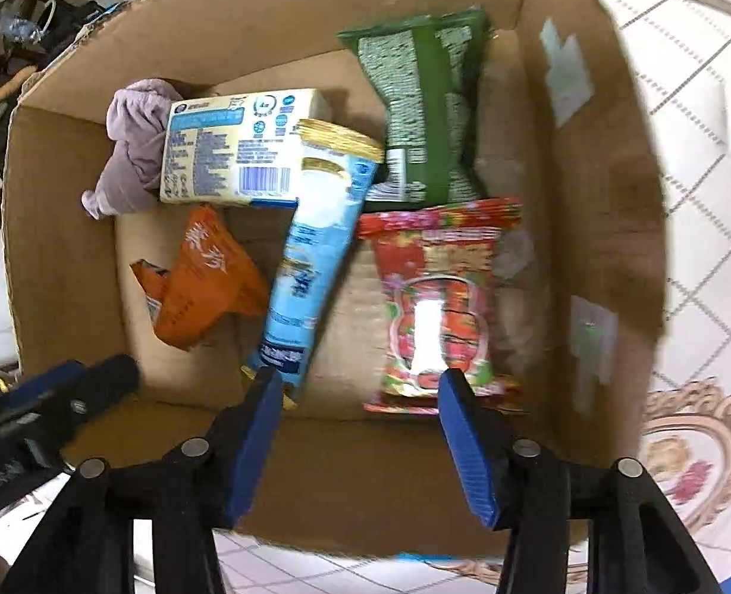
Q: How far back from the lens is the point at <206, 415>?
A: Roughly 23.3 cm
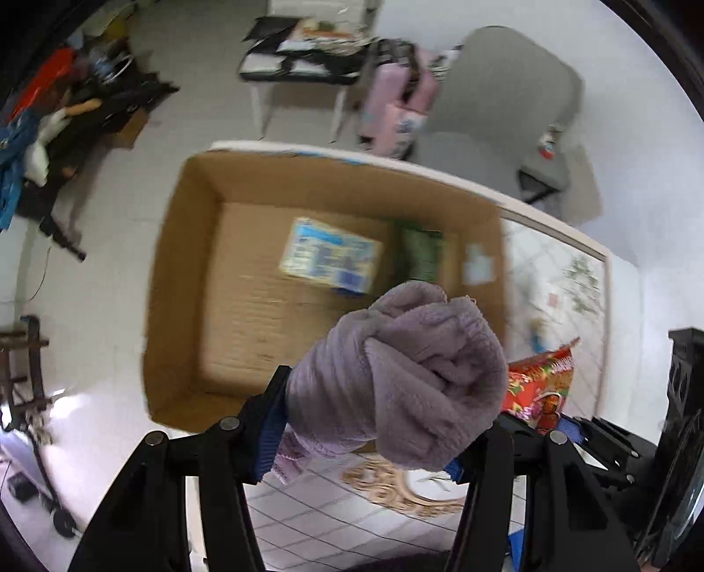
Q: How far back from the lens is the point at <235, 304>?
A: Roughly 29.1 cm
